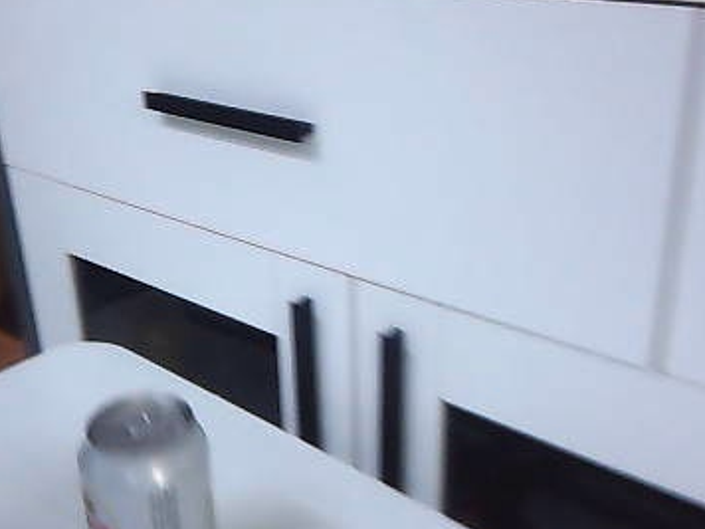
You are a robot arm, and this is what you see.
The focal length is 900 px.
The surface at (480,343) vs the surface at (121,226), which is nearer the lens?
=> The surface at (480,343) is closest.
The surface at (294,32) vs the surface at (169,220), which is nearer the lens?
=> The surface at (294,32) is closest.
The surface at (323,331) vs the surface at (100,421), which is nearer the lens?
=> The surface at (100,421) is closest.
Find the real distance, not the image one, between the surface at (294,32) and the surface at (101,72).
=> That's roughly 0.205 m.
